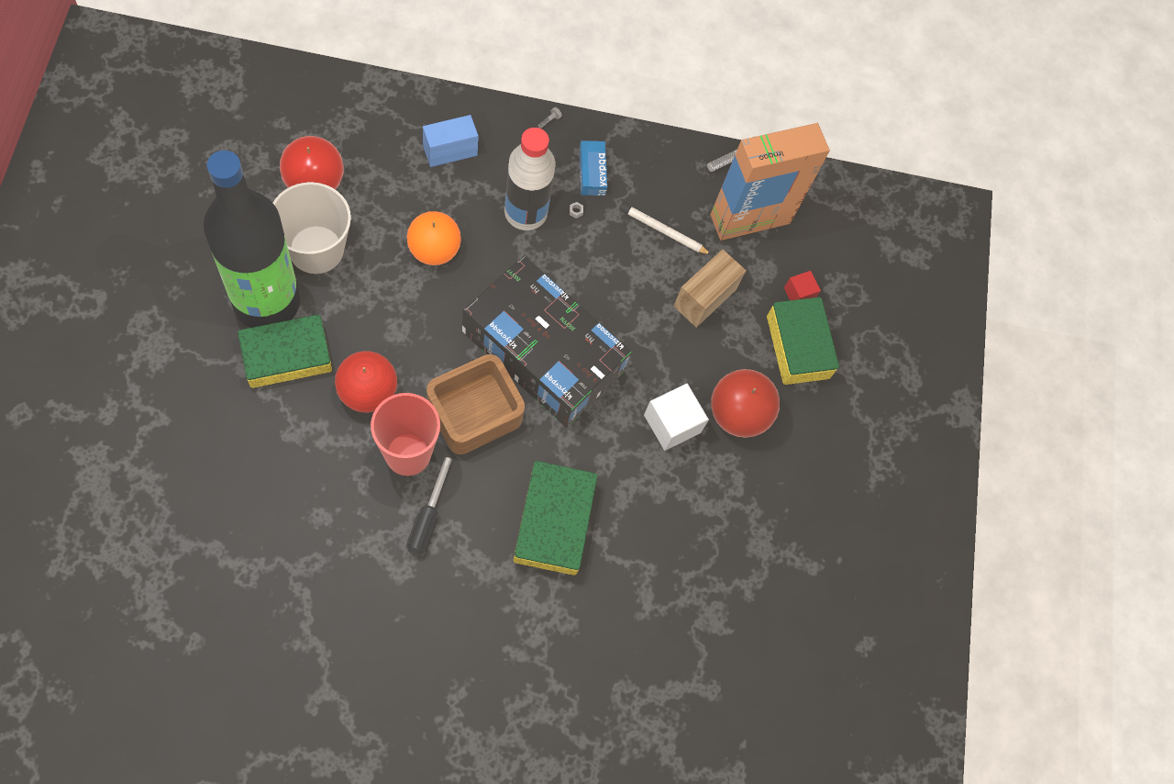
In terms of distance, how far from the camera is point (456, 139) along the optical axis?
1483 millimetres

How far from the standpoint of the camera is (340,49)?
2.30m

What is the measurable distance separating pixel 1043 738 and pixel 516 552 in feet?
3.65

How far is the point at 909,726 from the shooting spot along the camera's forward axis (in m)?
1.34

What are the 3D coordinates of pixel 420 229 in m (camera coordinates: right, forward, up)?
(-0.191, 1.426, 0.185)

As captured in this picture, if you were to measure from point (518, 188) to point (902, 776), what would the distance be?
0.77 m

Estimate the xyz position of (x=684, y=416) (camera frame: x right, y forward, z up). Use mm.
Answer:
(109, 1388, -27)

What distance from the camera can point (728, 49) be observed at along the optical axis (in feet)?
7.86

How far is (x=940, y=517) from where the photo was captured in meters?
1.43

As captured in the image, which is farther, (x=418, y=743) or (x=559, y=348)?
(x=559, y=348)

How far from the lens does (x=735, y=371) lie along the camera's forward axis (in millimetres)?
1411

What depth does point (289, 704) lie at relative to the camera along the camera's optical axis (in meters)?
1.28

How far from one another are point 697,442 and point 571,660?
11.31 inches

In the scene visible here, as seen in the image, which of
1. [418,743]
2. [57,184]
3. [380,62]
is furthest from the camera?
[380,62]

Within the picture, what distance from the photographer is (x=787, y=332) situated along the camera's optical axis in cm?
144.9

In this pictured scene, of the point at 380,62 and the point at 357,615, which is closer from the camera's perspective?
the point at 357,615

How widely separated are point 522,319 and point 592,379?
0.343ft
